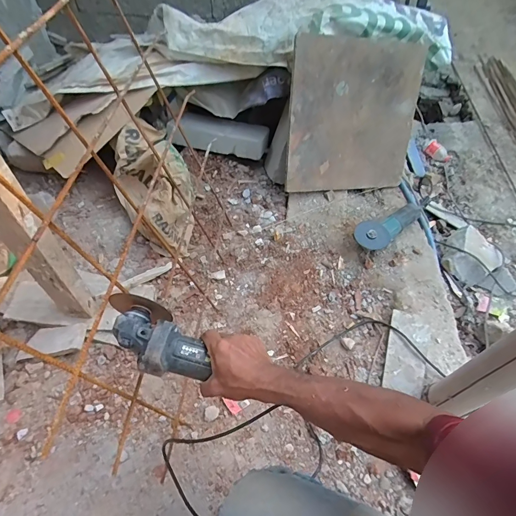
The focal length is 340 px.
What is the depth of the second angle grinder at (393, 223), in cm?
109.3
